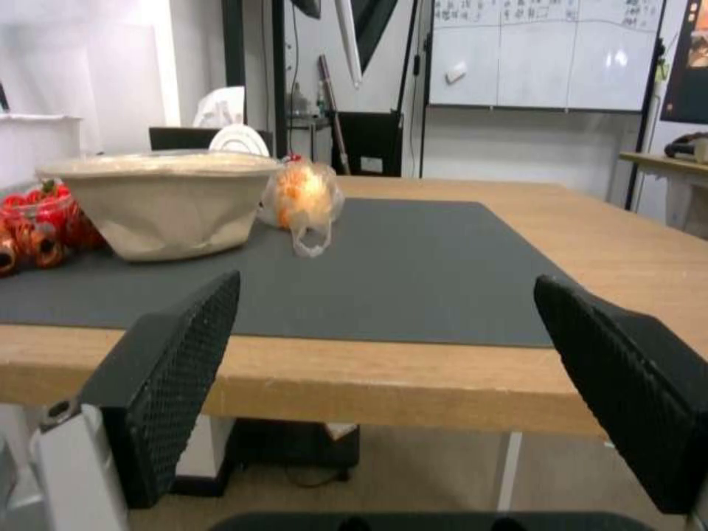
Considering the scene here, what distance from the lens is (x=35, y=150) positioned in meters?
0.514

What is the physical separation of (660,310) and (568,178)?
3.075 metres

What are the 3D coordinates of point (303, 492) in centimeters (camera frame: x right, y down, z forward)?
(-16.0, 51.3, 108.6)

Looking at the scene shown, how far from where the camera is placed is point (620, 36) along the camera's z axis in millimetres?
2306

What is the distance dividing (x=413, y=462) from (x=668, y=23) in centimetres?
271.3

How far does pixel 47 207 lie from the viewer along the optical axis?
36.3 centimetres

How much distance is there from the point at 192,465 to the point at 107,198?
3.078 feet

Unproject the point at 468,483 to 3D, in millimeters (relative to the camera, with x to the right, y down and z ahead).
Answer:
(357, 516, 1136)

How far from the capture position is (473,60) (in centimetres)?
239.1

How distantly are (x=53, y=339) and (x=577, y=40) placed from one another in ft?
9.510

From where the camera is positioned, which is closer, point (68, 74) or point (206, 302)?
point (206, 302)

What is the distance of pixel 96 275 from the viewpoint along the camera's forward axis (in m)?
0.301

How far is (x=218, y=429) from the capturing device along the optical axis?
107.4 centimetres

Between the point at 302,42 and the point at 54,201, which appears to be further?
the point at 302,42

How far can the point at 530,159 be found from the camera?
2.867 metres

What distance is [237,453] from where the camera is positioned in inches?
43.43

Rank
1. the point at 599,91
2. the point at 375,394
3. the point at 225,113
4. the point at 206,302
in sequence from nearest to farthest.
the point at 206,302, the point at 375,394, the point at 225,113, the point at 599,91

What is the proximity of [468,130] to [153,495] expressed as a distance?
3027 millimetres

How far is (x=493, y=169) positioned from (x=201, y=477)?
2.642 metres

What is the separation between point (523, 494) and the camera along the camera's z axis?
109.1 centimetres

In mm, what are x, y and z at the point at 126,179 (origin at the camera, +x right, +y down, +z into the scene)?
(-180, -51, 278)

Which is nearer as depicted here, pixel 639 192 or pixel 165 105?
pixel 165 105

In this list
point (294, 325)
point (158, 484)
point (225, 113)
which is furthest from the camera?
point (225, 113)
